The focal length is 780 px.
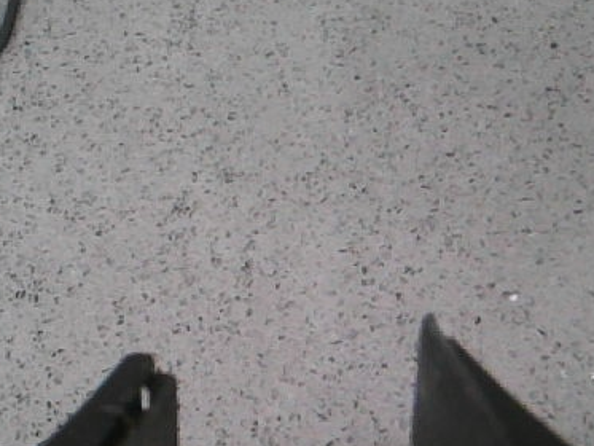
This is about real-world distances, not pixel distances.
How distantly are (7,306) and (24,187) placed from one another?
0.164 ft

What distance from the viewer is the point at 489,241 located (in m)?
0.280

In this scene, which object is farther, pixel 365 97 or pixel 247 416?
pixel 365 97

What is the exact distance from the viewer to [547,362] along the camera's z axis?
25.6 centimetres

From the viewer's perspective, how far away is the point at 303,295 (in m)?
0.271

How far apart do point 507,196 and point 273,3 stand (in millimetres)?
136

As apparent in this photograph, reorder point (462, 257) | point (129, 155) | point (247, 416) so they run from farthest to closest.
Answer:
point (129, 155)
point (462, 257)
point (247, 416)

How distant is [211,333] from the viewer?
26.5cm

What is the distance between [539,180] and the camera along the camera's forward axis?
0.961 ft

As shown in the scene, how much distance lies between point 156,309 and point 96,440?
0.185 metres

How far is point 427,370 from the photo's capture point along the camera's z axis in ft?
0.348

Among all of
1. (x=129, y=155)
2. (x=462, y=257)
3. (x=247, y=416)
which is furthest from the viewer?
(x=129, y=155)

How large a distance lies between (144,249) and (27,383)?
0.195 ft

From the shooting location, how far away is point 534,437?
86 millimetres

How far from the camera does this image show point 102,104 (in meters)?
0.319

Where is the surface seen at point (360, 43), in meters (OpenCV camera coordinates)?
(0.027, -0.076, 0.332)

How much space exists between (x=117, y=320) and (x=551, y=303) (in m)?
0.147

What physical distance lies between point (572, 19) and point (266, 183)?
0.152 meters

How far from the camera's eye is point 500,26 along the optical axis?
33.4 cm

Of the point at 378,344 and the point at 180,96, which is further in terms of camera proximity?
the point at 180,96

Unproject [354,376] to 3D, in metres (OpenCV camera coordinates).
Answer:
(0.018, 0.049, 0.256)

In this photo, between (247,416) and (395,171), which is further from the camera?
(395,171)

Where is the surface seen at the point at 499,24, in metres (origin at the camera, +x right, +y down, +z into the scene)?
(0.086, -0.085, 0.335)
